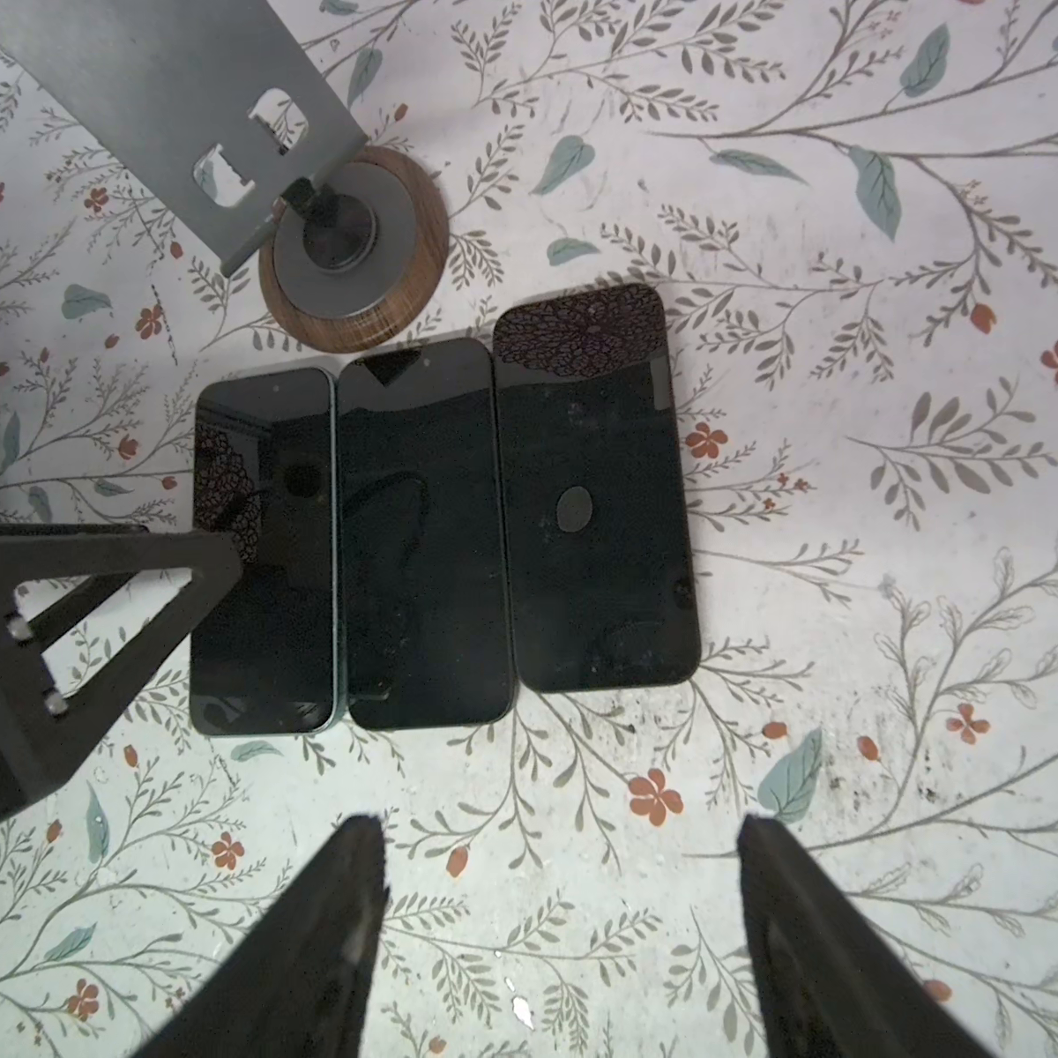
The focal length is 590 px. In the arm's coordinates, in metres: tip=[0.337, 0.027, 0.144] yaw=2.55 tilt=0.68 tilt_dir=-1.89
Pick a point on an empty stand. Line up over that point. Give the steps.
Empty stand: at (353, 248)
Spot straight below the gripper: (634, 726)
Error right in the picture ≈ -0.116 m
Error up in the picture ≈ 0.190 m
Picture right, in the arm's axes = (cos(yaw), sin(yaw)) = (cos(2.55), sin(2.55)) = (-0.830, 0.558)
Picture up, in the arm's axes = (-sin(yaw), cos(yaw)) = (-0.558, -0.830)
Move = error right · picture right + error up · picture up = -0.116 · (-0.830, 0.558) + 0.190 · (-0.558, -0.830) = (-0.010, -0.222) m
New position = tip + move = (0.337, 0.027) + (-0.010, -0.222) = (0.327, -0.195) m
Distance to move = √((-0.010)² + (-0.222)²) = 0.222 m
Lined up before moving (within 0.02 m)? 0.222 ≥ 0.02, so no
